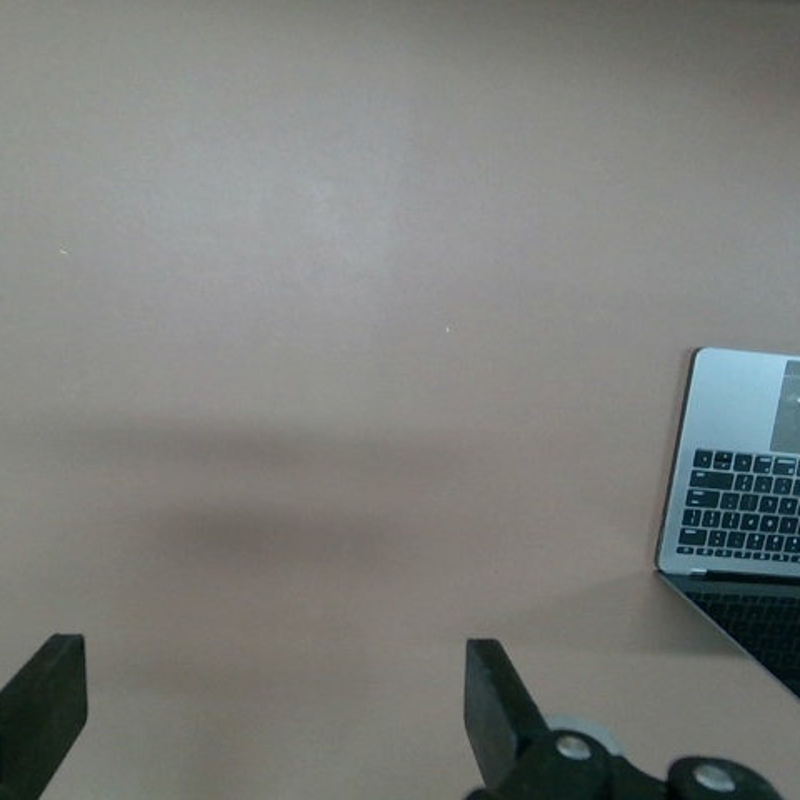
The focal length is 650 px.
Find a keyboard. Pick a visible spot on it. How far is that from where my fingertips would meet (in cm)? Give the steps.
Where the fingertips would meet: pixel (277, 651), depth ≈ 16.4 cm
Keyboard: pixel (755, 507), depth ≈ 59.2 cm
Forward = object depth - fingertip depth = 59.2 - 16.4 = 42.8 cm
Right of the fingertips ≈ 41.5 cm
Down from the fingertips ≈ 3.0 cm
Distance = √(forward² + right² + down²) = √(42.8² + 41.5² + 3.0²) = 59.7 cm
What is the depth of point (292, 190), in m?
0.533
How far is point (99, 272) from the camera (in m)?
0.535
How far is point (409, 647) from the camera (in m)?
0.600
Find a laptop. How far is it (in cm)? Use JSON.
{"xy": [752, 542], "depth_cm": 59.7}
